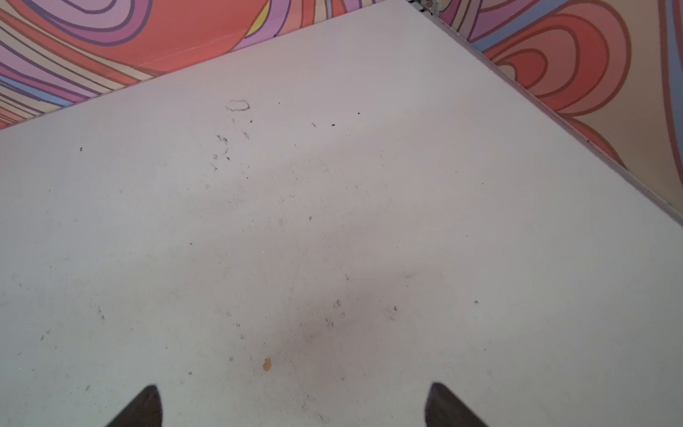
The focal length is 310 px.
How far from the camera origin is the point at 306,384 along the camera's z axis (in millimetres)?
204

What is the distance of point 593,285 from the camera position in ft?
0.81

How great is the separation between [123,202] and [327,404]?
0.844 ft

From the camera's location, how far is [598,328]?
232 mm

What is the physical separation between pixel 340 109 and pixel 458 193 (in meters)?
0.15

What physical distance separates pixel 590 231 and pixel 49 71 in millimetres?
606

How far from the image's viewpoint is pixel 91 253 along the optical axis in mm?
250

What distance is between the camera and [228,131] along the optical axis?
33.4 centimetres

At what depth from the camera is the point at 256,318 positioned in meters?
0.23

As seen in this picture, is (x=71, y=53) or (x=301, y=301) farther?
(x=71, y=53)

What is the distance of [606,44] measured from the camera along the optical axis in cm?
34.5

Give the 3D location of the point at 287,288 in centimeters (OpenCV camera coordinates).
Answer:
(-4.4, 5.5, 23.9)

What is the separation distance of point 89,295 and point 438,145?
33.8 centimetres

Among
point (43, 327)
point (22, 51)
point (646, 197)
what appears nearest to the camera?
point (43, 327)

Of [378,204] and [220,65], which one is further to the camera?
[220,65]

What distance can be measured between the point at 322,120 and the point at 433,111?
0.378ft

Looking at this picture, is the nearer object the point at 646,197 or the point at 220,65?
the point at 646,197

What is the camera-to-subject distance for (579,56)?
1.210 feet

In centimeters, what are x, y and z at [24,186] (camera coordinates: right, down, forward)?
(-34.9, -2.8, 29.1)

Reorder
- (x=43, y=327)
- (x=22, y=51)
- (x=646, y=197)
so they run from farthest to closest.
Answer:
(x=22, y=51) > (x=646, y=197) > (x=43, y=327)

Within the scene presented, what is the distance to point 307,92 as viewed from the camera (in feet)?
1.21

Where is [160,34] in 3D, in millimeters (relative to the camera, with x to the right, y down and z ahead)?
(-246, -228, 394)

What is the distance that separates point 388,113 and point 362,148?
0.06 meters
